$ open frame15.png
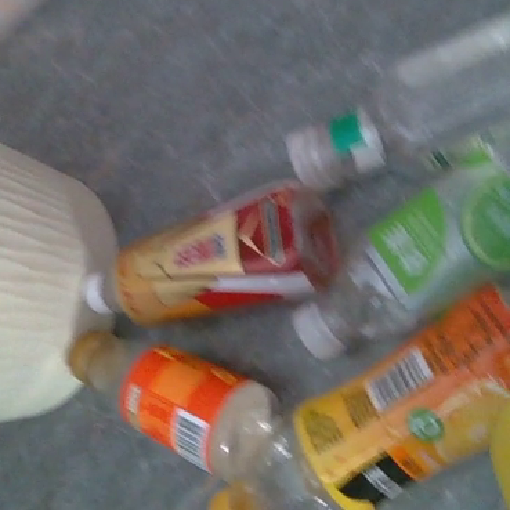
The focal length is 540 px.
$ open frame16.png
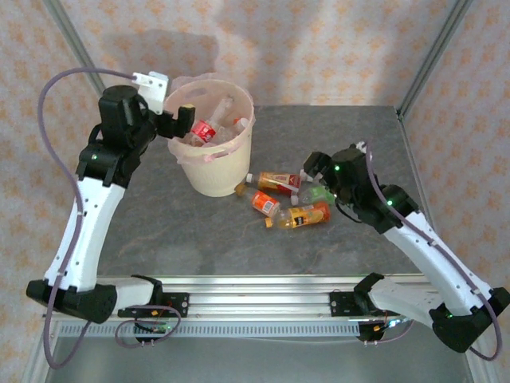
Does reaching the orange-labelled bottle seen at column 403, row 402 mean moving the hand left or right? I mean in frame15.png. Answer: right
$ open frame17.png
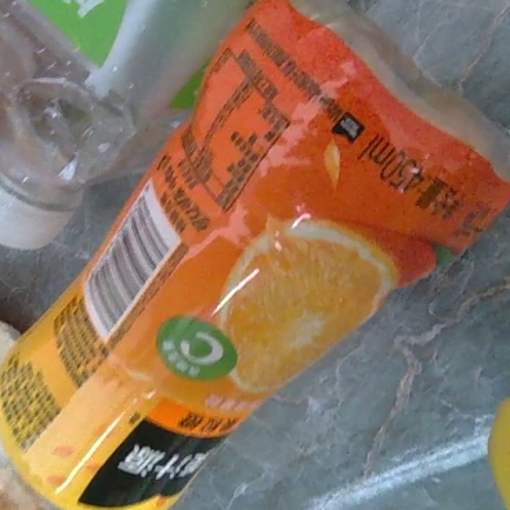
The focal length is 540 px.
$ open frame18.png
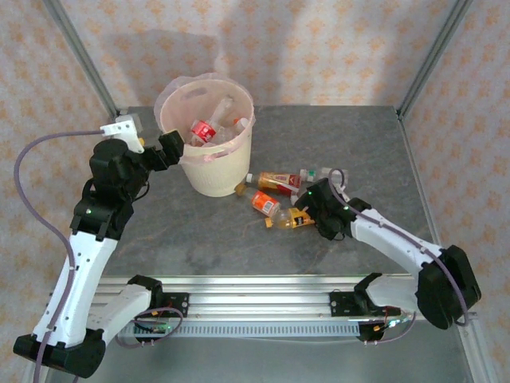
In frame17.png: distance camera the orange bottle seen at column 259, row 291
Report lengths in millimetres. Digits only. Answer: 100
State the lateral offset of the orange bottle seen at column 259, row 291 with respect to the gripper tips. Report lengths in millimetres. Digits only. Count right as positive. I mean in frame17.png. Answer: 6
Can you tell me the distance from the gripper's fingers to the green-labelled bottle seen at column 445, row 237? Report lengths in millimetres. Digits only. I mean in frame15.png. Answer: 204
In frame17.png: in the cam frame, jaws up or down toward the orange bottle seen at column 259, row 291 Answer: up
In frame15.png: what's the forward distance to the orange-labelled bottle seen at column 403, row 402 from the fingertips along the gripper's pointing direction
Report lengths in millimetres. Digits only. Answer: 122
